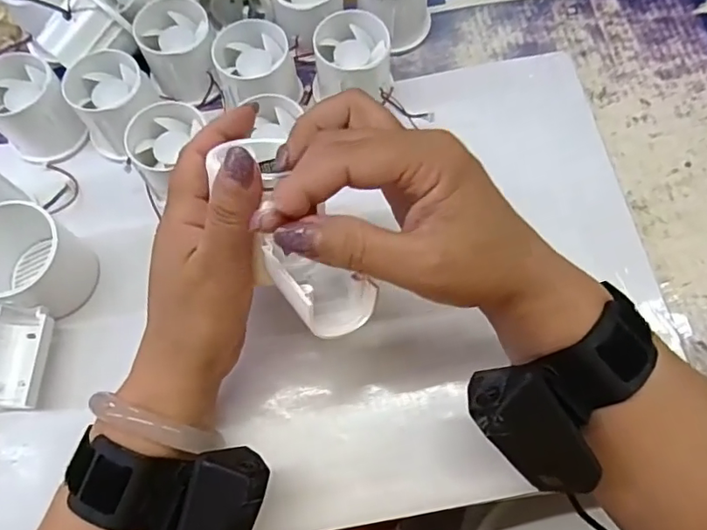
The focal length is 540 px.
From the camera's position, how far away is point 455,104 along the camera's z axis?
0.398 meters

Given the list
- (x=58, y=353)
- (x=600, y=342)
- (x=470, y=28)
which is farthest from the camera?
(x=470, y=28)

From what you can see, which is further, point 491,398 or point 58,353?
point 58,353

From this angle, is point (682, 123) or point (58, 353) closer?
point (58, 353)

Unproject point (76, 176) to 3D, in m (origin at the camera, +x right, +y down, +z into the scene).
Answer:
(-0.196, -0.062, 0.384)

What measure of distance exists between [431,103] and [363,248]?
22.5 cm

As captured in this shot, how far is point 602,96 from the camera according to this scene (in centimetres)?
39.3

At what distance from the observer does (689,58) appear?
0.402m

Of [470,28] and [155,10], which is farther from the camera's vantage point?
[470,28]

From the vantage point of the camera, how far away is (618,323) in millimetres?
241

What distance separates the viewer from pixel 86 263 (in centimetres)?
35.0

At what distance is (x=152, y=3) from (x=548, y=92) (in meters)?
0.285

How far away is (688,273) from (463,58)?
0.218 m

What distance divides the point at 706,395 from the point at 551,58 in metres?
0.266

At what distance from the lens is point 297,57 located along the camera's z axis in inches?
15.83

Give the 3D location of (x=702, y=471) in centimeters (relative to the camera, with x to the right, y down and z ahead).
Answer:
(15.8, 9.3, 24.1)

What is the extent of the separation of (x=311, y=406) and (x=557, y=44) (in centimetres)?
32.0

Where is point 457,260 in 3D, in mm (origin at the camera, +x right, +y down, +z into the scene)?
(41, -2, 210)

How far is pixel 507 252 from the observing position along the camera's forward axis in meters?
0.221

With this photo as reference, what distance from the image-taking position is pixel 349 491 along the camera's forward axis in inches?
11.64

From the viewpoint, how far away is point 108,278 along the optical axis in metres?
0.358

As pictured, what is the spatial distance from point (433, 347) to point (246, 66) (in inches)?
9.24

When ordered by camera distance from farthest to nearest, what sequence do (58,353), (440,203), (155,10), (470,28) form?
1. (470,28)
2. (155,10)
3. (58,353)
4. (440,203)
